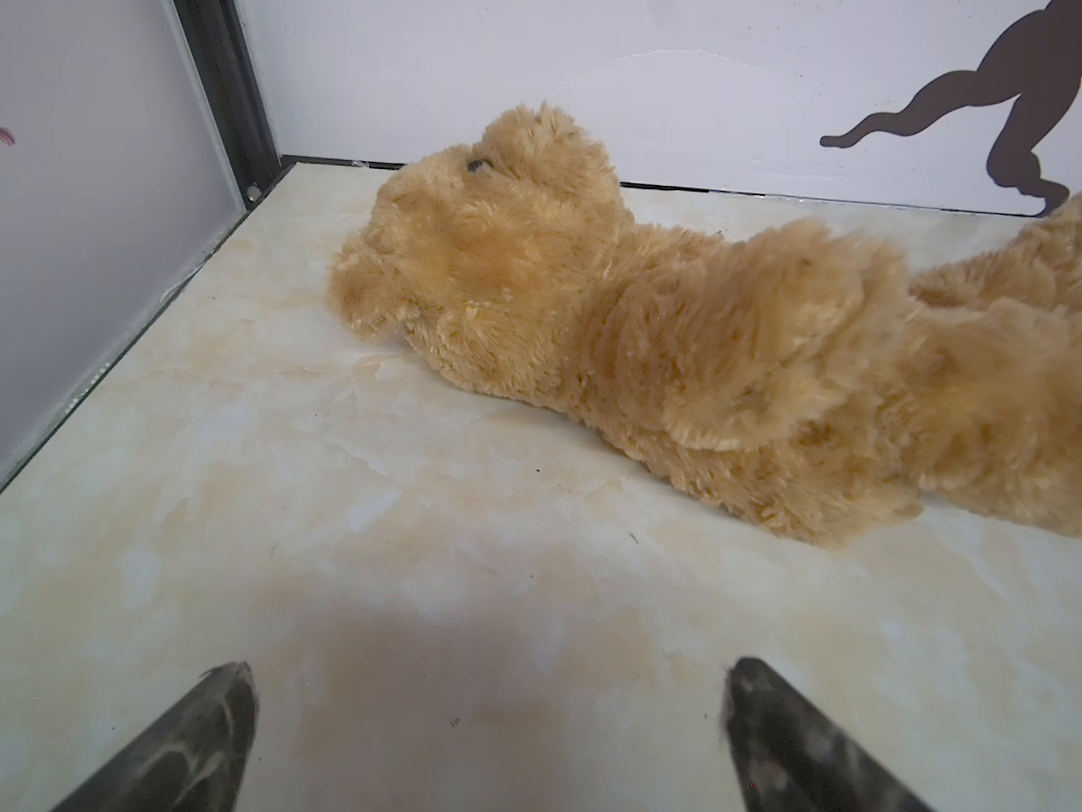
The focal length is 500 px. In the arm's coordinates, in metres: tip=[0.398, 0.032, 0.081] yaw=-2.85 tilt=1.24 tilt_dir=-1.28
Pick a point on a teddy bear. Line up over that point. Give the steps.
Teddy bear: at (651, 332)
Going straight down, the gripper lands at: (480, 778)
Offset right in the image ≈ 0.055 m
Offset up in the image ≈ 0.095 m
Image right, in the arm's axes = (cos(yaw), sin(yaw)) = (cos(-2.85), sin(-2.85)) = (-0.958, -0.287)
Image up, in the arm's axes = (-sin(yaw), cos(yaw)) = (0.287, -0.958)
Move = offset right * image right + offset up * image up = 0.055 * (-0.958, -0.287) + 0.095 * (0.287, -0.958) = (-0.025, -0.107) m
Target = tip + move = (0.398, 0.032) + (-0.025, -0.107) = (0.373, -0.075) m
Length of the move = sqrt((-0.025)^2 + (-0.107)^2) = 0.110 m
Lined up before moving (within 0.02 m)? 0.110 >= 0.02, so no
